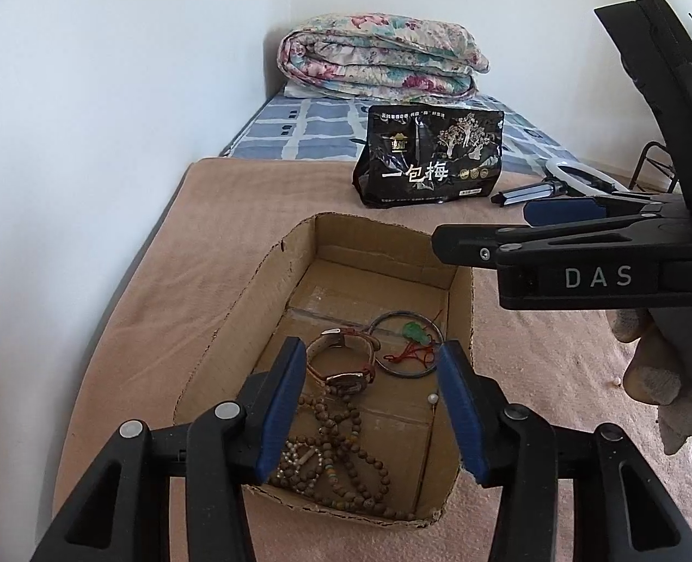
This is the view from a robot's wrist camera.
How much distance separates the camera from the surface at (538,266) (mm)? Around 90 millimetres.
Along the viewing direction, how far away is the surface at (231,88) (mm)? Around 686 millimetres.
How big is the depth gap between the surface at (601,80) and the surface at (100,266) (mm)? Around 958 millimetres.
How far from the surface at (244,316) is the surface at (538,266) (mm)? Around 222 millimetres.
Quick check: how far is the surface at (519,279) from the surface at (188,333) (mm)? Around 296 millimetres.
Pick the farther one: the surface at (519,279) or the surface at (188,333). The surface at (188,333).
